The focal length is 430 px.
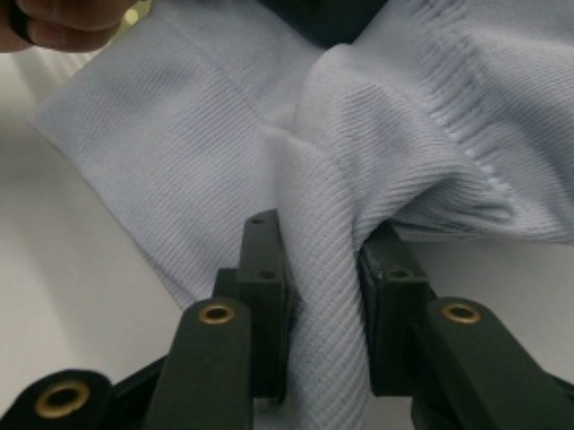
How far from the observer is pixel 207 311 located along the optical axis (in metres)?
0.07

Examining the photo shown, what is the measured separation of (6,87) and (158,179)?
22.2 cm

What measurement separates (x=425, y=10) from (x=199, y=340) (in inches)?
3.50

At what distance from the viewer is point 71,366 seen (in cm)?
15.1

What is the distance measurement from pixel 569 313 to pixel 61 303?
210mm

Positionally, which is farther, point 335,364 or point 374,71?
point 374,71

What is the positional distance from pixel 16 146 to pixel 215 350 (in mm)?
230

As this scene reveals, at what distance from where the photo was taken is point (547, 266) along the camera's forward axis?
7.81 inches

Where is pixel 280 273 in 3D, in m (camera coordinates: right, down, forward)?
(-0.001, 0.010, 0.075)

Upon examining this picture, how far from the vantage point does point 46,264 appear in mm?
181

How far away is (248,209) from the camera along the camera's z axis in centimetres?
10.9

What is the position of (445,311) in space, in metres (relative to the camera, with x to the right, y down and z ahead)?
(0.026, 0.016, 0.071)

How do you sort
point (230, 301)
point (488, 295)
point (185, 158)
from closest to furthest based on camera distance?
1. point (230, 301)
2. point (185, 158)
3. point (488, 295)

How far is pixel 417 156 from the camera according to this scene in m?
0.09

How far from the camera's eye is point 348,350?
7.5 centimetres

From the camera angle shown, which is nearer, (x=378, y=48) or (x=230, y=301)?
(x=230, y=301)

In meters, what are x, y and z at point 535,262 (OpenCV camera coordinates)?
(0.115, 0.022, 0.200)

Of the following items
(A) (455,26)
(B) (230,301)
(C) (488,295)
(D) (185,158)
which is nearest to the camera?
(B) (230,301)

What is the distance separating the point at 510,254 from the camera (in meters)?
0.20

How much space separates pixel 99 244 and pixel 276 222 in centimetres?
12.6

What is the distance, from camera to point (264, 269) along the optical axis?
0.252ft

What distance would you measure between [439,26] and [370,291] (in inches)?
2.51

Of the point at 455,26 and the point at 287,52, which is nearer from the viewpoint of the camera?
the point at 455,26
